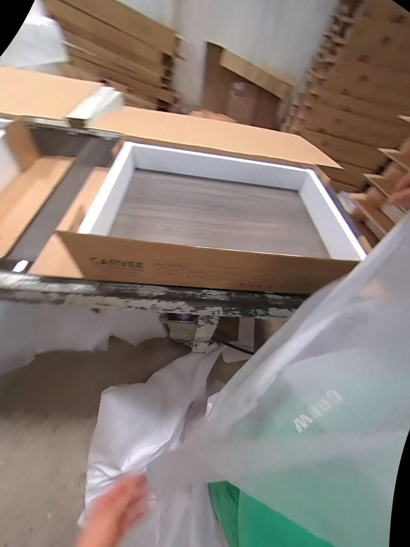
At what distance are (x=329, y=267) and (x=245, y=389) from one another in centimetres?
37.6

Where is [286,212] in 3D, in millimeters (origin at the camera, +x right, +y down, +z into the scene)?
(363, -270, 852)

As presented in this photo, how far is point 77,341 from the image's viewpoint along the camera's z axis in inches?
44.89

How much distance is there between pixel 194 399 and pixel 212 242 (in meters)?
0.89

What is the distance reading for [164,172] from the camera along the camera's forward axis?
87.3cm

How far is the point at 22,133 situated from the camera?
2.655 feet

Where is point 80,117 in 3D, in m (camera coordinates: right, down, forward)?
(-0.987, -1.236, 1.520)

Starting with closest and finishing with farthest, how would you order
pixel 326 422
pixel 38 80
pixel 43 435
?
pixel 326 422
pixel 43 435
pixel 38 80

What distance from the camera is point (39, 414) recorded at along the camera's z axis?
3.215 feet

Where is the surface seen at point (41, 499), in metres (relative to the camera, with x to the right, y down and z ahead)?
(-0.715, 0.985, 0.835)

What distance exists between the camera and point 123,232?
640 mm

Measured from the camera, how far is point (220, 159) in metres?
0.83

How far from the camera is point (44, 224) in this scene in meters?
0.69

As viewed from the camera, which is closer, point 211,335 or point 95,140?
point 211,335

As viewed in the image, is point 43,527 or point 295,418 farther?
point 43,527

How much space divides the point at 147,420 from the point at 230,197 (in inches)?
43.01

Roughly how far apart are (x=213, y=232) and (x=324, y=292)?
430 mm

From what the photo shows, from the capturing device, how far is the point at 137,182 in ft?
2.53

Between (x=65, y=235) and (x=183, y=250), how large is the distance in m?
0.27

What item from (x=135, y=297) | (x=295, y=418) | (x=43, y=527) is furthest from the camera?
(x=43, y=527)

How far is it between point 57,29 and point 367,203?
9.305ft

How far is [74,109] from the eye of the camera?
1.47 m

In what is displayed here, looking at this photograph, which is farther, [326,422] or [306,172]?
[306,172]
